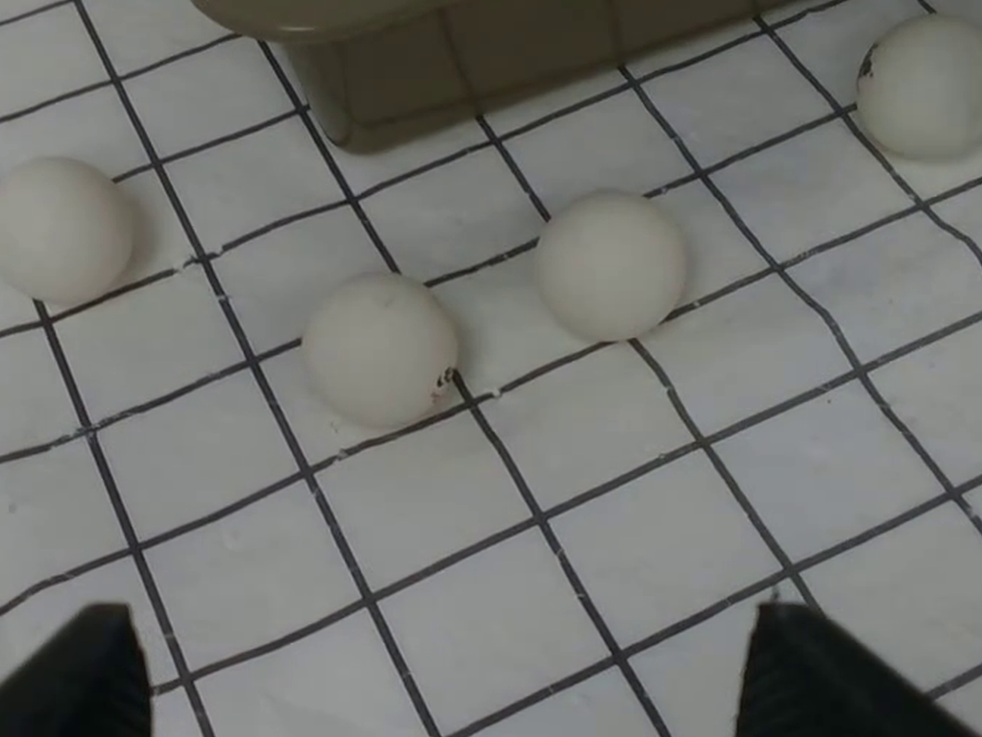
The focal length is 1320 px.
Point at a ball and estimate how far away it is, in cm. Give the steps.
Position in the image: (59, 212)
Edge pixels: (31, 297), (85, 164)
Apparent span = sqrt((85 - 31)^2 + (297 - 164)^2) = 144 px
Actual span ≈ 4.0 cm
Depth = focal length * actual span / apparent span = 1320 * 4.0 / 144 = 36.7 cm
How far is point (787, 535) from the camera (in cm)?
33.4
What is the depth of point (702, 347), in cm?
36.2
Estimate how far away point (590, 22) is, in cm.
38.0
